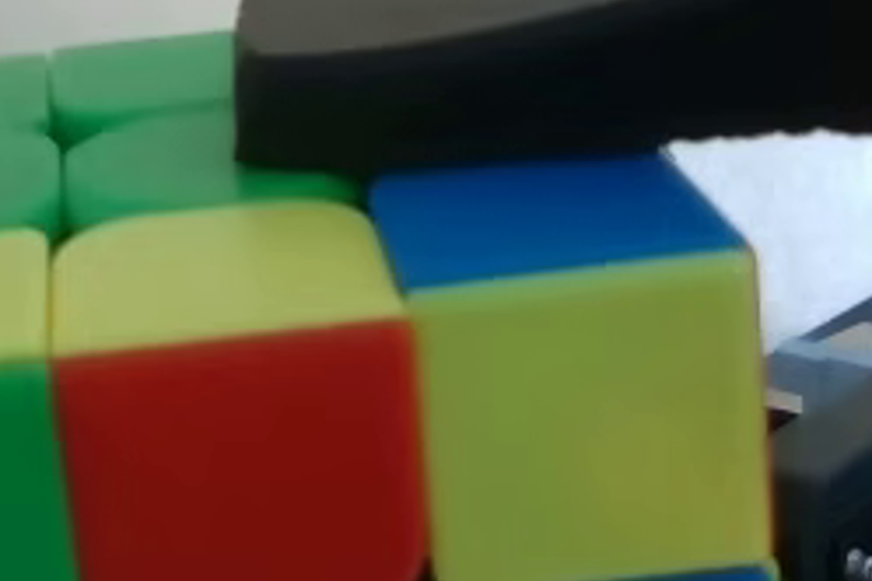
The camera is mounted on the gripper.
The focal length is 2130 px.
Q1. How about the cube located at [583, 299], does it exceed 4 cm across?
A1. No.

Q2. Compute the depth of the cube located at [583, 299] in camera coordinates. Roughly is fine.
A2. 11 cm.

